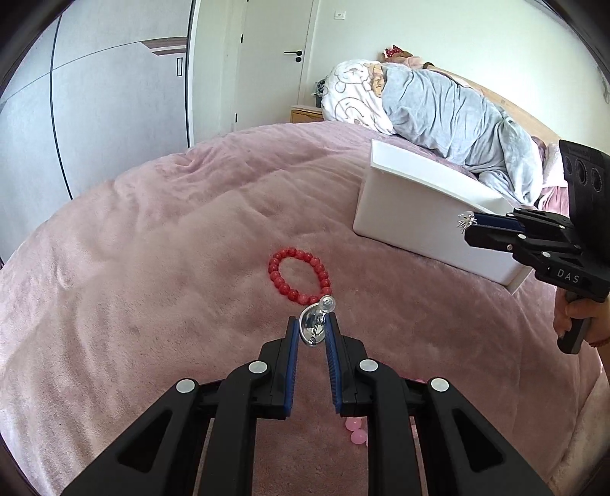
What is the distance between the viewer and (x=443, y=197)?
0.23m

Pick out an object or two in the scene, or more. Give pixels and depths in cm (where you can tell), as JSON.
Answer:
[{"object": "white box", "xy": [412, 214], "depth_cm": 25.8}, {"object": "red bead bracelet", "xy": [299, 276]}, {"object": "clear stone", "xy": [315, 324]}]

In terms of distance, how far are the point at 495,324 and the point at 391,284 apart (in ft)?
0.51

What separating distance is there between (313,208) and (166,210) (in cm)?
20.2

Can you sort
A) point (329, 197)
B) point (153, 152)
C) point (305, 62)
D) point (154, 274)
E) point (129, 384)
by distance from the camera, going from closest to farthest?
1. point (129, 384)
2. point (154, 274)
3. point (329, 197)
4. point (153, 152)
5. point (305, 62)

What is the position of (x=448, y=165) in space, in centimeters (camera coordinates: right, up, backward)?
(60.8, 42.1, -80.7)

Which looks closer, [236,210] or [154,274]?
[154,274]

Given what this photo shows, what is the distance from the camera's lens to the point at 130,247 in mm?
210

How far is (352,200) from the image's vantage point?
359 millimetres

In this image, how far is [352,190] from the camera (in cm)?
38.5

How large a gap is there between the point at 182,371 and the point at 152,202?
0.798 ft

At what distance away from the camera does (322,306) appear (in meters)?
0.13

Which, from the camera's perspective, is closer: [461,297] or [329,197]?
[461,297]

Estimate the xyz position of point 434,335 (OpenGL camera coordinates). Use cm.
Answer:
(12.8, -7.3, -20.3)

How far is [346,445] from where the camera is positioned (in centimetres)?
12.7

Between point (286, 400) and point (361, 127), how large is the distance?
1.00 metres

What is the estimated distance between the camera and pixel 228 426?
0.05 m

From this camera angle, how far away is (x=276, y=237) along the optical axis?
262 millimetres
